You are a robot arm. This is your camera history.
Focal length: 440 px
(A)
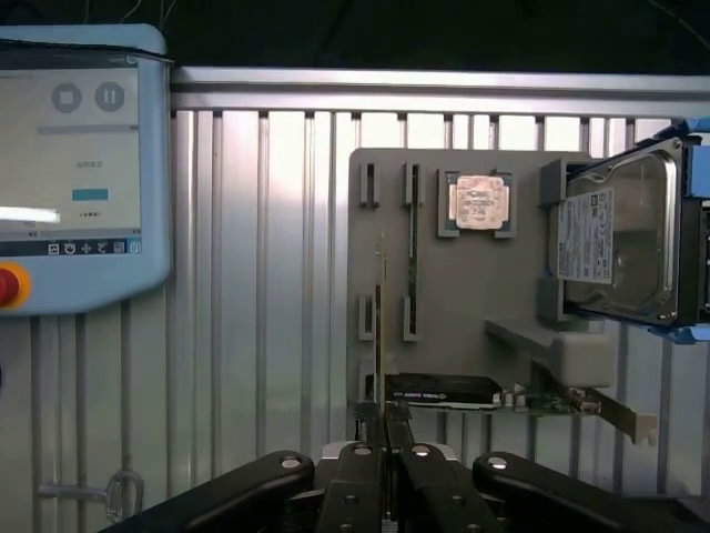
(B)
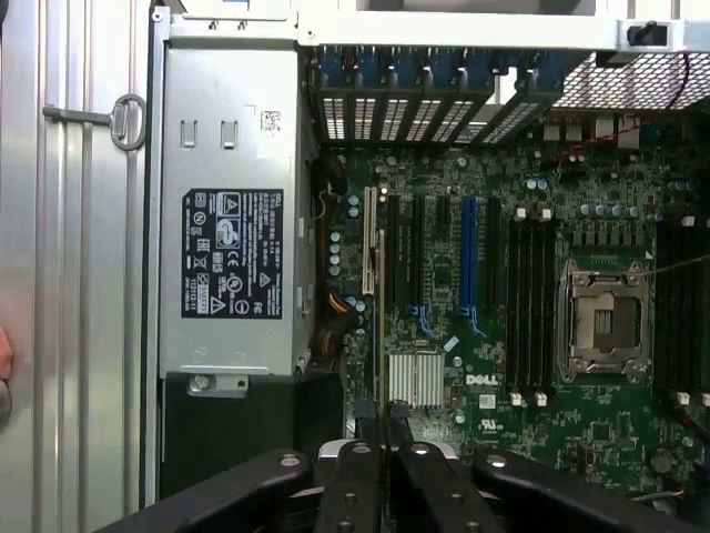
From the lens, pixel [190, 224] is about 0.22 metres away.
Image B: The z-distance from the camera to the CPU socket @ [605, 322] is 0.36 metres.
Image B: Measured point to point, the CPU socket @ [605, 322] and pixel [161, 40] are 0.37 metres apart.
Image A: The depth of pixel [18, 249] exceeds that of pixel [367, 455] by 0.24 metres.
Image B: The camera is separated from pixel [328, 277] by 0.36 metres.
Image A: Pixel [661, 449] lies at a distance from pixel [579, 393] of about 0.15 metres.
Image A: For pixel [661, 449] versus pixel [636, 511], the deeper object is pixel [661, 449].
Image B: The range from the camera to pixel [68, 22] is 0.38 metres.
